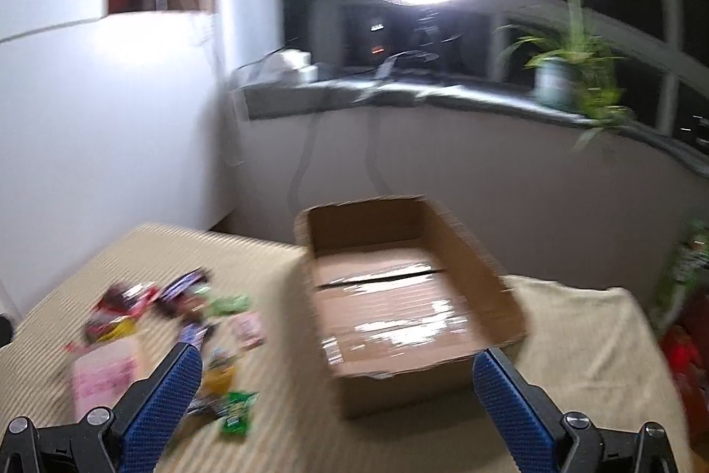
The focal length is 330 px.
Question: If you kept only the pixel columns with index above width / 2, would the snacks still be visible?
Answer: No

Question: Which half of a non-mirrored copy of this photo contains the snacks, left or right?
Answer: Left

